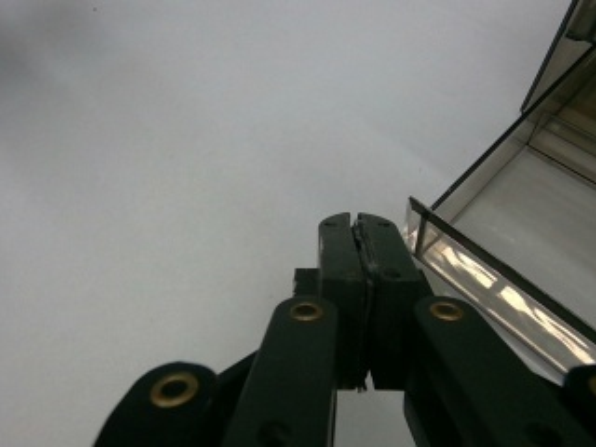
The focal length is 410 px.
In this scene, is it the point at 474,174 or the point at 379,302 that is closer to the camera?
the point at 379,302

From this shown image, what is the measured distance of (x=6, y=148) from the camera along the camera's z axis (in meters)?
0.188

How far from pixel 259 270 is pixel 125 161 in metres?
0.081

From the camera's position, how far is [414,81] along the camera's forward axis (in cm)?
17.9

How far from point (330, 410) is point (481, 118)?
15.1 centimetres

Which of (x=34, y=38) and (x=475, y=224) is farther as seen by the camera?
(x=34, y=38)

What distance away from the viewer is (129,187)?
0.547 ft

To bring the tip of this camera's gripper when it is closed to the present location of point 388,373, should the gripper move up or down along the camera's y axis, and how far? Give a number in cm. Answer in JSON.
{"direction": "down", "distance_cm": 2.2}

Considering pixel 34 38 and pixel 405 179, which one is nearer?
pixel 405 179

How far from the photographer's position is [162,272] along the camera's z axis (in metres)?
0.144

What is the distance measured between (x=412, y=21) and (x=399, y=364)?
18.6 centimetres

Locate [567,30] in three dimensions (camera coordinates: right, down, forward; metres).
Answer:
(0.087, -0.063, 0.126)

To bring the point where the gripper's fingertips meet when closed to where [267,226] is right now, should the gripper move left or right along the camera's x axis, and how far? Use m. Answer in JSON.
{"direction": "left", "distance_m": 0.026}

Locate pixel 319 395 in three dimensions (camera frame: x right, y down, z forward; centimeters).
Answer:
(0.3, 2.2, 5.1)

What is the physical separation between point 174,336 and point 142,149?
8.6 centimetres

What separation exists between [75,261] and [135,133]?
6.3cm

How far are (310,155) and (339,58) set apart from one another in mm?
62

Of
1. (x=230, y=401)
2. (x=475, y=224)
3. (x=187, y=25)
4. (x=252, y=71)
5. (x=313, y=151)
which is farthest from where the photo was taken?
(x=187, y=25)

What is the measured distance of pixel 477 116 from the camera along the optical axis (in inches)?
6.47

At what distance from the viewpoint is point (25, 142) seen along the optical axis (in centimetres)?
18.8

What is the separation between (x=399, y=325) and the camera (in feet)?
0.239

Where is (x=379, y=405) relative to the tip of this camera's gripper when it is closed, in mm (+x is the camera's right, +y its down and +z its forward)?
(8, 45, 1)

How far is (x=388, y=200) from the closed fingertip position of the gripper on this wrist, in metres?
0.043

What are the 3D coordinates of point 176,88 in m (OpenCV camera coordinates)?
(-0.058, -0.064, 0.196)

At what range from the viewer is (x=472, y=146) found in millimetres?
156

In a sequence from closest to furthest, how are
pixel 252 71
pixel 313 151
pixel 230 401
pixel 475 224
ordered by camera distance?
pixel 230 401 → pixel 475 224 → pixel 313 151 → pixel 252 71

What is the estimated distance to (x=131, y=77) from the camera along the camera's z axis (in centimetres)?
20.4
